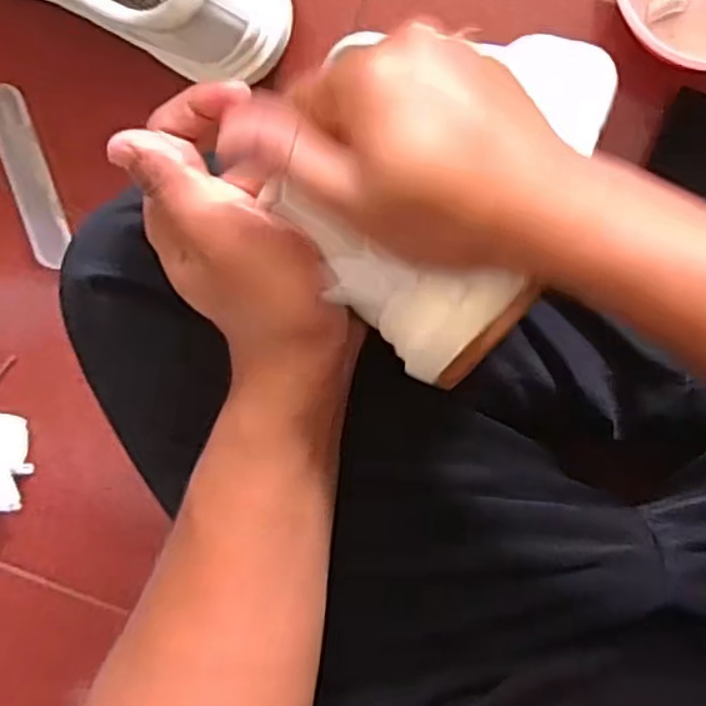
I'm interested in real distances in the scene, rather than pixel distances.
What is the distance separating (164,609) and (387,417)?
0.14 meters

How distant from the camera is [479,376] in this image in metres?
0.39

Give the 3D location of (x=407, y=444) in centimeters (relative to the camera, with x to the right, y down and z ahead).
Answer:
(3.8, 4.8, 39.5)

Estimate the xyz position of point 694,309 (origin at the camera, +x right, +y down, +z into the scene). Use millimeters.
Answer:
(114, -14, 211)

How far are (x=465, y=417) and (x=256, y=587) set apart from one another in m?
0.14

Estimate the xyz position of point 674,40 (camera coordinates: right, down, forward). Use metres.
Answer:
(0.238, -0.230, 0.458)

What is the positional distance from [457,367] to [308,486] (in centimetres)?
8.6

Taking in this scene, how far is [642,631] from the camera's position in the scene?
353 millimetres

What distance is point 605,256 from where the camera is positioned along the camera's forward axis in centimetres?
22.1

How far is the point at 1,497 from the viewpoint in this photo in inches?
25.43

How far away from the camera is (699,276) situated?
0.21 m

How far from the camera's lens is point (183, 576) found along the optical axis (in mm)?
322

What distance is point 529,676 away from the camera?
36.3cm

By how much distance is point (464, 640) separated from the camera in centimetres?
37.9

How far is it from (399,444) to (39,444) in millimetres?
373

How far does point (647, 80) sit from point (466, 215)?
1.055 feet

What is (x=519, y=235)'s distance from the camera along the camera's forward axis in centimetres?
23.0
